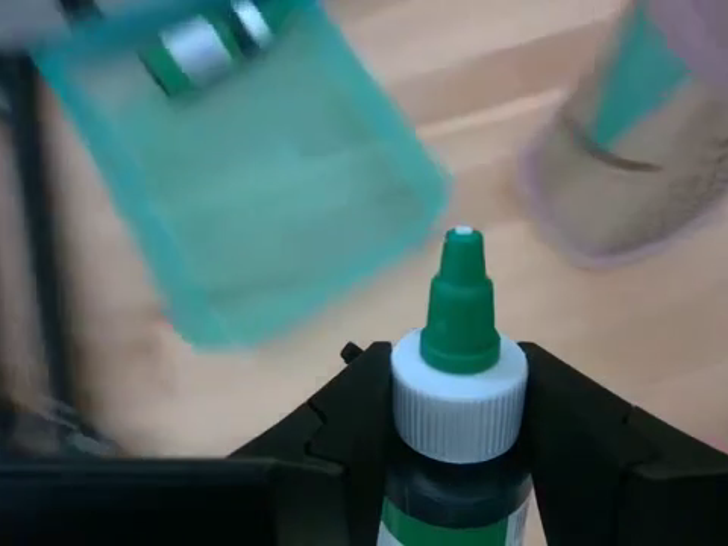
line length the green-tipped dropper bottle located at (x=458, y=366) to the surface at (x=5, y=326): 15.8 inches
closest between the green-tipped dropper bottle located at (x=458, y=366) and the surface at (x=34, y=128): the green-tipped dropper bottle located at (x=458, y=366)
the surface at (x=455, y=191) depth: 14.4 inches
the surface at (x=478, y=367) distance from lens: 3.3 inches
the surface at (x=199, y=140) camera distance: 15.7 inches
